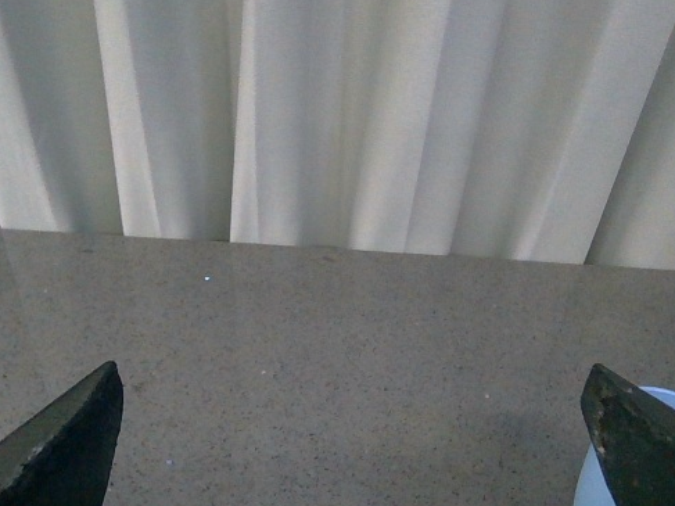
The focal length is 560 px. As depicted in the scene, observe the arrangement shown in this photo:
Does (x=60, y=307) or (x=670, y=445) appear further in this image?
(x=60, y=307)

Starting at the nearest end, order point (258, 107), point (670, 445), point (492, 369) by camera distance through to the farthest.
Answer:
1. point (670, 445)
2. point (492, 369)
3. point (258, 107)

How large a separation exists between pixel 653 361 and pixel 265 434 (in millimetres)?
373

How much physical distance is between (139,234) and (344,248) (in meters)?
0.252

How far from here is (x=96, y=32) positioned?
0.546 m

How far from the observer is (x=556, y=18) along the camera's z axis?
1.823 ft

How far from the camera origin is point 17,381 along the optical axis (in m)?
0.439

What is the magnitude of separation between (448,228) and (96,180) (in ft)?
1.396

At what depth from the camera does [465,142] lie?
0.601 metres

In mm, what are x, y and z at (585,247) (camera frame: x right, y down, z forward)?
(293, -6, 678)

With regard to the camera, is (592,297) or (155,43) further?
(592,297)

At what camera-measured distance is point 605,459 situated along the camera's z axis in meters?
0.095

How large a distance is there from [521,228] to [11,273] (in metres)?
0.584

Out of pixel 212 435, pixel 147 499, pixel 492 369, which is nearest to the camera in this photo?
pixel 147 499

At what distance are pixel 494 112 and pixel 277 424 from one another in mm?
394

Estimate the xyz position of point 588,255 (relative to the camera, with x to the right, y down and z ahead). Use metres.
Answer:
(0.311, 0.004, 0.711)

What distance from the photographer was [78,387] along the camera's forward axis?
0.085 metres

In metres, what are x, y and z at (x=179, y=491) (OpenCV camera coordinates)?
(-0.108, 0.164, 0.367)

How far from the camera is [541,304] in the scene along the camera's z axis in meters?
0.605

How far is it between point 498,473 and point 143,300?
36.6 cm

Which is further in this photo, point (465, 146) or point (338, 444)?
point (465, 146)

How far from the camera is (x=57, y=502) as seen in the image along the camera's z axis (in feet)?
0.240

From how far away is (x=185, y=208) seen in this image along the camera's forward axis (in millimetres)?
655
